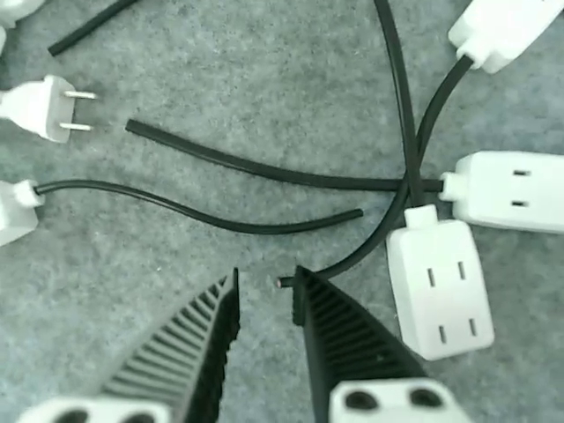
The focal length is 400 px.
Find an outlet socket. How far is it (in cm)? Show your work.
Position in the image: (439, 283)
Endpoints: (422, 207), (452, 355)
Apparent size = sqrt((452 - 422)^2 + (355 - 207)^2) = 151 px
Actual size: about 5.6 cm
Distance = focal length * actual size / apparent size = 400 * 5.6 / 151 = 14.8 cm
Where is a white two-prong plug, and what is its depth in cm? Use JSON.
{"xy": [39, 108], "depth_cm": 15.3}
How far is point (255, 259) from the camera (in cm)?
16.7
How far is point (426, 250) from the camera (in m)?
0.15
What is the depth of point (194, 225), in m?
0.17
